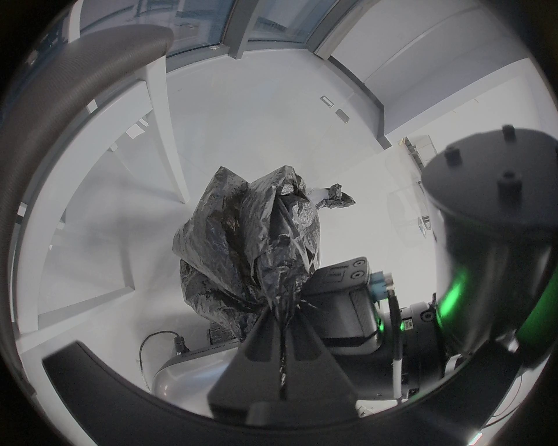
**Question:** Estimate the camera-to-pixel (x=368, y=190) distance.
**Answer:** ~0.890m

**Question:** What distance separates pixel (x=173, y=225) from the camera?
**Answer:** ~0.407m

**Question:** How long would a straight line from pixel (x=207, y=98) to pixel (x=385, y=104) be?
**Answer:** ~2.488m

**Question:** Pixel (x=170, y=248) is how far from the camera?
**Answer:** ~0.390m

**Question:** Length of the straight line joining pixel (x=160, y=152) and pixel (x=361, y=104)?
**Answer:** ~2.079m

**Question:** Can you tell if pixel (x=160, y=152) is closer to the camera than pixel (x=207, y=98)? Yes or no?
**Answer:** yes

